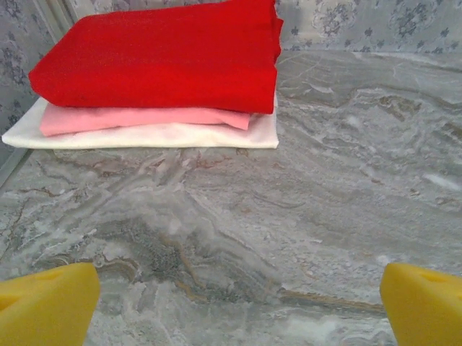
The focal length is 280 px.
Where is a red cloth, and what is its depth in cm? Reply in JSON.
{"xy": [209, 55], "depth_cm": 29.8}
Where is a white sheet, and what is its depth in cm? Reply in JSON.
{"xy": [24, 135], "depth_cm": 30.5}
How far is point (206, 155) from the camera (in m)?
0.304
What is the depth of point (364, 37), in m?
0.450
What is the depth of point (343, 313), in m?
0.202
